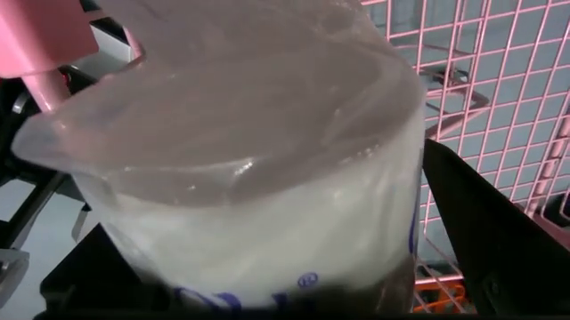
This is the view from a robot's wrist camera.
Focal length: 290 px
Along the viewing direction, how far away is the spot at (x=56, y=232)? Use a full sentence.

Looking through the camera, the spot at (x=56, y=232) is about 90.9 cm away.

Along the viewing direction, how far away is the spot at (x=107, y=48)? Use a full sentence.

Looking through the camera, the spot at (x=107, y=48) is about 48.4 cm away.

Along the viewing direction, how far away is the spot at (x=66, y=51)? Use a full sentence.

Looking through the camera, the spot at (x=66, y=51) is about 9.5 cm away.

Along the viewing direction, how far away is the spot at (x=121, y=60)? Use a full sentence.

Looking through the camera, the spot at (x=121, y=60) is about 49.7 cm away.

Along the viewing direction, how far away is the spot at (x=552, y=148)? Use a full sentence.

Looking through the camera, the spot at (x=552, y=148) is about 35.6 cm away.

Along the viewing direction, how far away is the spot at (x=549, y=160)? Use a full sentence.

Looking through the camera, the spot at (x=549, y=160) is about 35.3 cm away.

